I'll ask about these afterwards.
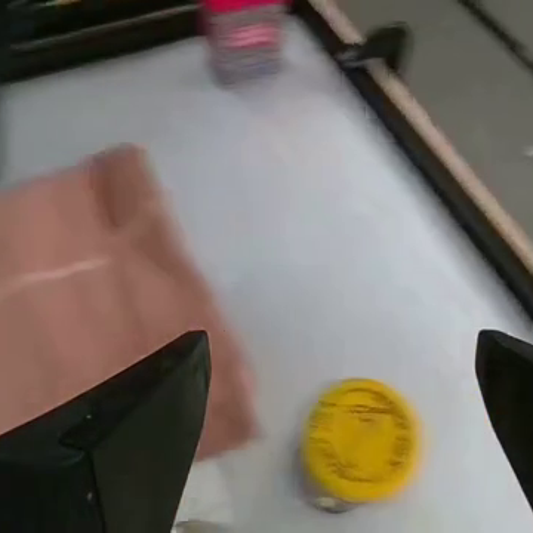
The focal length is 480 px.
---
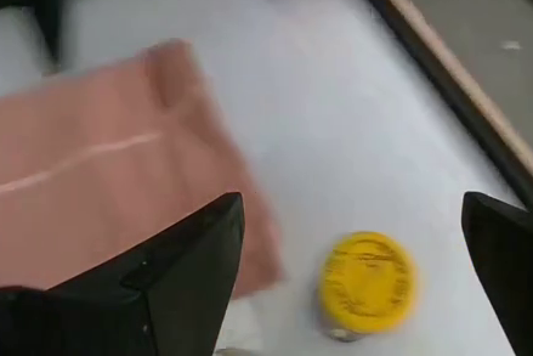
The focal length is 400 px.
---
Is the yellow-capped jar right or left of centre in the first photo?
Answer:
right
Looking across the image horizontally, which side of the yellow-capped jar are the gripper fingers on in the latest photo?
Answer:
left
